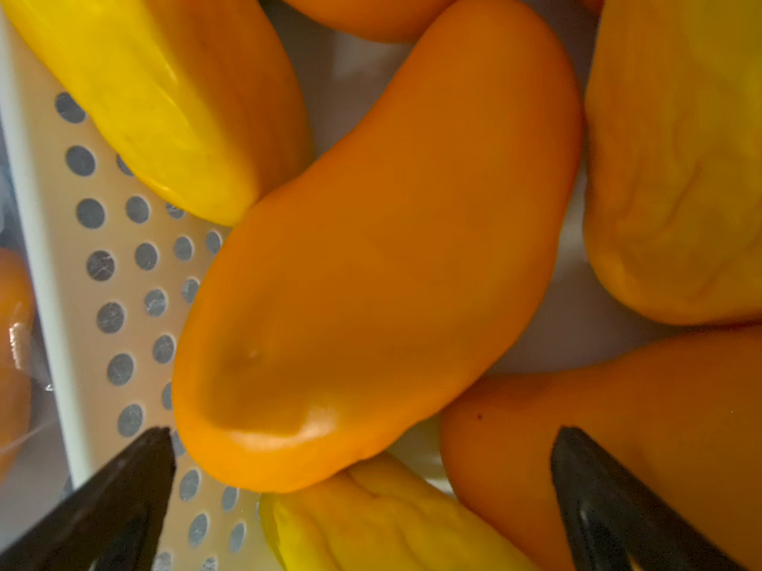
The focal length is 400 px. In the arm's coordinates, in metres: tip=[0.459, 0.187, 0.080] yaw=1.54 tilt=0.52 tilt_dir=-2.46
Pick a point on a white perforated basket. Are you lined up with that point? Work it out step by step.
White perforated basket: at (120, 255)
Spot straight below the gripper: (364, 447)
Offset right in the image: about -0.078 m
Offset up in the image: about 0.041 m
Image right, in the arm's axes = (cos(yaw), sin(yaw)) = (cos(1.54), sin(1.54)) = (0.031, 1.000)
Image up, in the arm's axes = (-sin(yaw), cos(yaw)) = (-1.000, 0.031)
Move = offset right * image right + offset up * image up = -0.078 * (0.031, 1.000) + 0.041 * (-1.000, 0.031) = (-0.043, -0.077) m
New position = tip + move = (0.459, 0.187) + (-0.043, -0.077) = (0.416, 0.110) m
Length of the move = sqrt((-0.043)^2 + (-0.077)^2) = 0.088 m
Lined up (within 0.02 m)? 0.088 >= 0.02, so no
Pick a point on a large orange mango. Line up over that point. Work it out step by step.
Large orange mango: at (377, 280)
Spot straight below the gripper: (364, 447)
Offset right in the image: about 0.003 m
Offset up in the image: about 0.039 m
Image right, in the arm's axes = (cos(yaw), sin(yaw)) = (cos(1.54), sin(1.54)) = (0.031, 1.000)
Image up, in the arm's axes = (-sin(yaw), cos(yaw)) = (-1.000, 0.031)
Move = offset right * image right + offset up * image up = 0.003 * (0.031, 1.000) + 0.039 * (-1.000, 0.031) = (-0.039, 0.004) m
New position = tip + move = (0.459, 0.187) + (-0.039, 0.004) = (0.420, 0.191) m
Length of the move = sqrt((-0.039)^2 + 0.004^2) = 0.039 m
Lined up before moving (within 0.02 m)? 0.039 >= 0.02, so no
